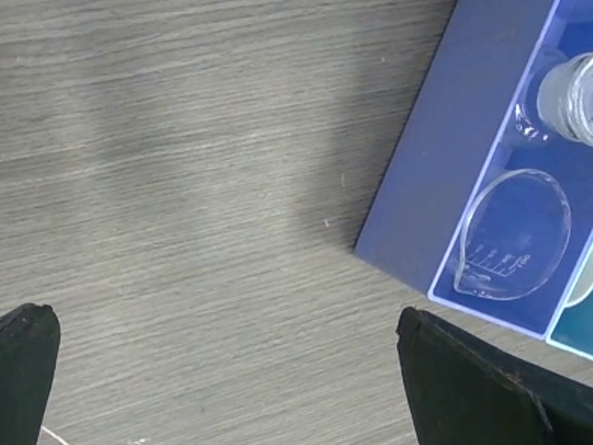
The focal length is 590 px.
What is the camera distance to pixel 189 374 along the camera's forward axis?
0.961 feet

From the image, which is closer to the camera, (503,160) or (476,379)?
(476,379)

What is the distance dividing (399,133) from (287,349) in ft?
0.42

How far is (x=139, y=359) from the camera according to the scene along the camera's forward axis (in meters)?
0.28

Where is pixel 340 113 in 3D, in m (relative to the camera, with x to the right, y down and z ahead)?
(0.021, -0.053, 0.298)

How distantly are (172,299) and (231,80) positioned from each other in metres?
0.11

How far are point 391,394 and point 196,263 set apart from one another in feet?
0.49

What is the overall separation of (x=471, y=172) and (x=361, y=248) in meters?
0.07

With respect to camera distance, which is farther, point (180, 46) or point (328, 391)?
point (328, 391)

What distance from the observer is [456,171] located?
0.26 meters

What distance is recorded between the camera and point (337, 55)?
0.29 metres

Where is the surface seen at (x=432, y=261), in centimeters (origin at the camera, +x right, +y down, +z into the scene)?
(5.6, 1.6, 25.2)

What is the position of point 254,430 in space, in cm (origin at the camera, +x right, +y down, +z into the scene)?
(-2.3, 11.3, 31.6)

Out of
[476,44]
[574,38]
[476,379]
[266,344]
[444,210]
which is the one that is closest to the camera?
[476,379]

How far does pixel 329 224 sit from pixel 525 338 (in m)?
0.17

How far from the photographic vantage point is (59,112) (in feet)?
0.79

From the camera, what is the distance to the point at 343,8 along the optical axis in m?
0.29

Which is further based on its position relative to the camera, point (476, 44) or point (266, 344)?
point (266, 344)

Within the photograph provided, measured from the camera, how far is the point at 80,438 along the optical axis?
275 mm

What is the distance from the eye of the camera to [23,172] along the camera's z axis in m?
0.24

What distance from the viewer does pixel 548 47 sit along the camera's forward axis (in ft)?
1.09

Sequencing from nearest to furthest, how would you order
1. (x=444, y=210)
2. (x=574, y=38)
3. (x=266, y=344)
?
(x=444, y=210)
(x=266, y=344)
(x=574, y=38)

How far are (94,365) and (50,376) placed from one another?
0.14 meters
